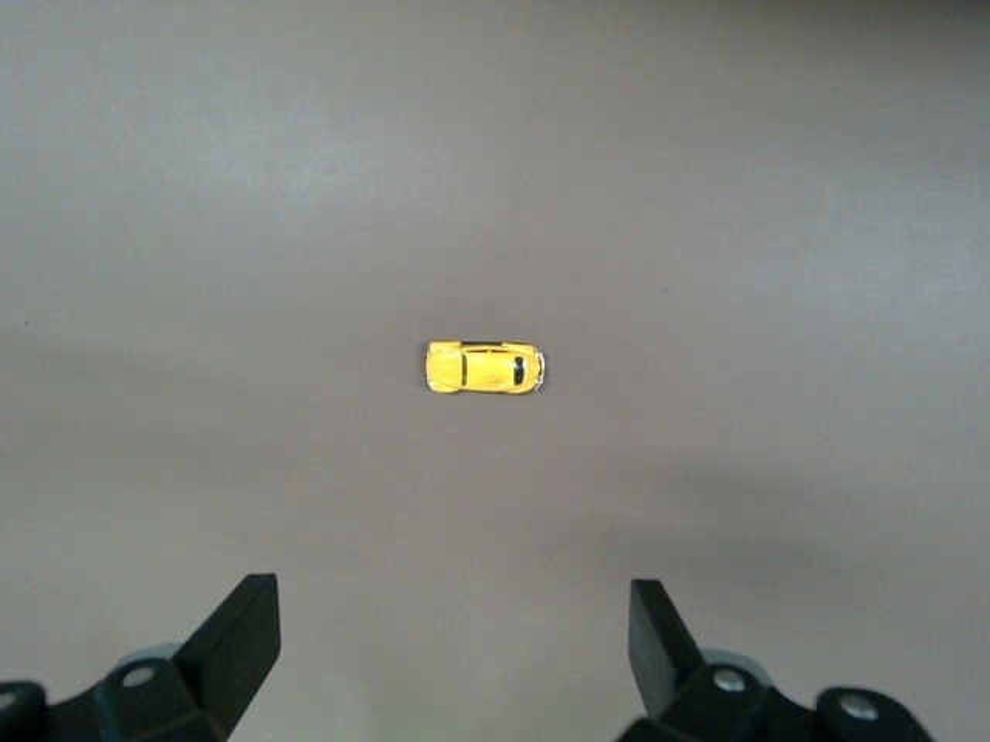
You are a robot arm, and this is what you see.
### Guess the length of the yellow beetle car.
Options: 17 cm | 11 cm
11 cm

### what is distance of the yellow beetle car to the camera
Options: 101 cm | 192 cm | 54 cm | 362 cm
54 cm

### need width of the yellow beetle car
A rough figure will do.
5 cm

